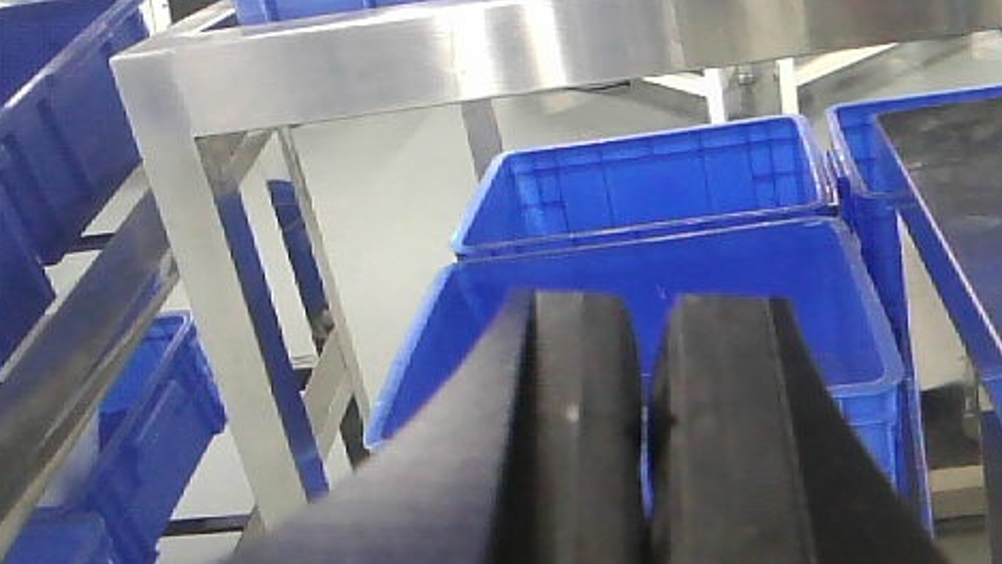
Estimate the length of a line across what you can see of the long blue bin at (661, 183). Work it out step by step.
Physical span: about 43.5 cm
Edges: (466, 210), (824, 161)
Apparent span = sqrt((824 - 466)^2 + (210 - 161)^2) = 361 px
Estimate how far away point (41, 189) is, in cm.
105.0
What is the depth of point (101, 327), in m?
0.975
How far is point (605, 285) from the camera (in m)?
1.107
